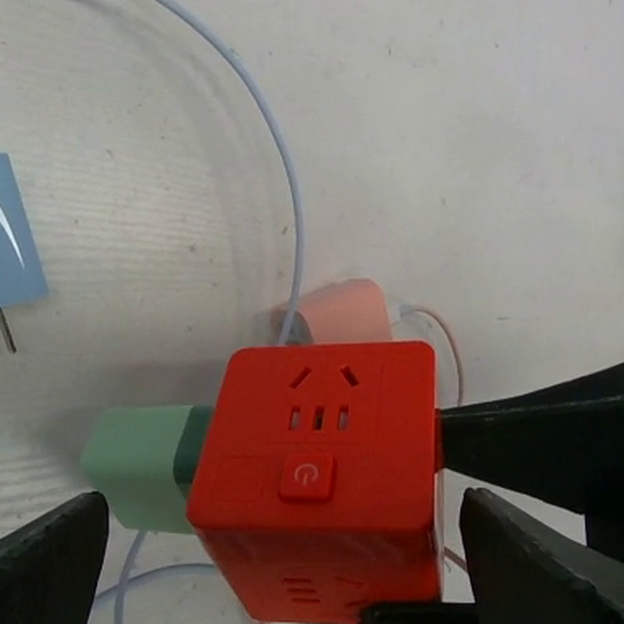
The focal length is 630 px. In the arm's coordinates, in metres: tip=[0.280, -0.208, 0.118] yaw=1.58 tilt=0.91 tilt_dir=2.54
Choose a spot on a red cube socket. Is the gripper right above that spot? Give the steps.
Red cube socket: pixel (312, 506)
Going straight down, the gripper lands at: (285, 498)
Offset right in the image: about 0.003 m
Offset up in the image: about 0.000 m
Image right, in the arm's axes = (cos(yaw), sin(yaw)) = (cos(1.58), sin(1.58)) = (-0.009, 1.000)
Image up, in the arm's axes = (-sin(yaw), cos(yaw)) = (-1.000, -0.009)
Move = offset right * image right + offset up * image up = 0.003 * (-0.009, 1.000) + 0.000 * (-1.000, -0.009) = (0.000, 0.003) m
New position = tip + move = (0.280, -0.208) + (0.000, 0.003) = (0.280, -0.205) m
Length of the move = sqrt(0.000^2 + 0.003^2) = 0.003 m
Lined up (within 0.02 m)? 0.003 < 0.02, so yes
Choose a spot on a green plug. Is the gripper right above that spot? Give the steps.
Green plug: pixel (141, 453)
Going straight down, the gripper lands at: (285, 498)
Offset right in the image: about -0.015 m
Offset up in the image: about 0.003 m
Image right, in the arm's axes = (cos(yaw), sin(yaw)) = (cos(1.58), sin(1.58)) = (-0.009, 1.000)
Image up, in the arm's axes = (-sin(yaw), cos(yaw)) = (-1.000, -0.009)
Move = offset right * image right + offset up * image up = -0.015 * (-0.009, 1.000) + 0.003 * (-1.000, -0.009) = (-0.003, -0.015) m
New position = tip + move = (0.280, -0.208) + (-0.003, -0.015) = (0.277, -0.223) m
Length of the move = sqrt((-0.003)^2 + (-0.015)^2) = 0.015 m
Lined up (within 0.02 m)? 0.015 < 0.02, so yes
